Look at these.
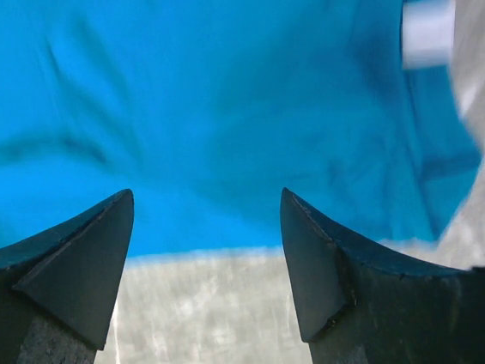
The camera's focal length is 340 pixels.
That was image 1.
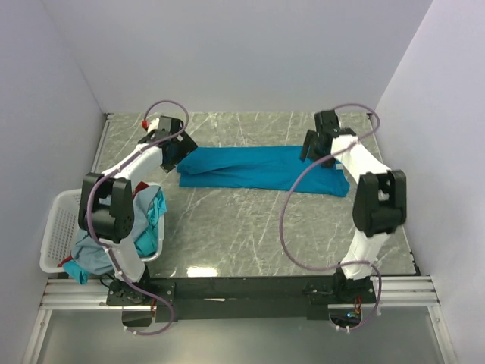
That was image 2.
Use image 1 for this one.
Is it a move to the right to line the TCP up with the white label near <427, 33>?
yes
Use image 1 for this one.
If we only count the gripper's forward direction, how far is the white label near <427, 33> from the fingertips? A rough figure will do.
around 9 centimetres
